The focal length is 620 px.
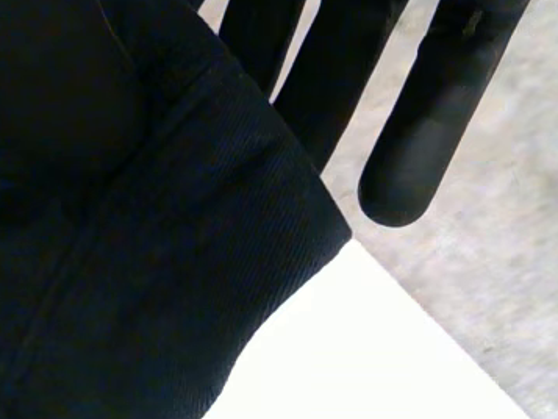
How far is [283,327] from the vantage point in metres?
0.368

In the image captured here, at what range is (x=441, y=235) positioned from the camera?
57.7 centimetres

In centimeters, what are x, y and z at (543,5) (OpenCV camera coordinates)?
(21.1, -16.4, 52.0)

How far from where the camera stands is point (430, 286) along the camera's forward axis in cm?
58.8

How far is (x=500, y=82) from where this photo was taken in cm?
54.0

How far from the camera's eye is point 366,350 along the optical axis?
16.95 inches

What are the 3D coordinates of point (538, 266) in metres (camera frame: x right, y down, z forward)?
(0.220, 0.049, 0.556)

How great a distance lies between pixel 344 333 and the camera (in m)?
0.424

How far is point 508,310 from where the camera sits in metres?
0.570

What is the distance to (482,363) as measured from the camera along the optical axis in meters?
0.585

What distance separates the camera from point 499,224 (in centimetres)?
56.0
